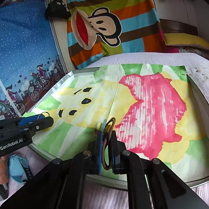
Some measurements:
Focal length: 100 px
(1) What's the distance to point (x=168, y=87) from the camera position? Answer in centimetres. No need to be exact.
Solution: around 19 centimetres
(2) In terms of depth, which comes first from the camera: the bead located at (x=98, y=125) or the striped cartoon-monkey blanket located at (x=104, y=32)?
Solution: the bead
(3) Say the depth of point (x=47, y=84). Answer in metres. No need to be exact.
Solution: around 0.86 metres
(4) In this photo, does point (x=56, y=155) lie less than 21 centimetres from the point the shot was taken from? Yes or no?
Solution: yes
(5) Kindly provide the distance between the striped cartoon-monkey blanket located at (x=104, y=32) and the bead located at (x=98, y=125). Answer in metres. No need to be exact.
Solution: around 1.30 metres
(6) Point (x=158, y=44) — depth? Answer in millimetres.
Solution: around 868 millimetres
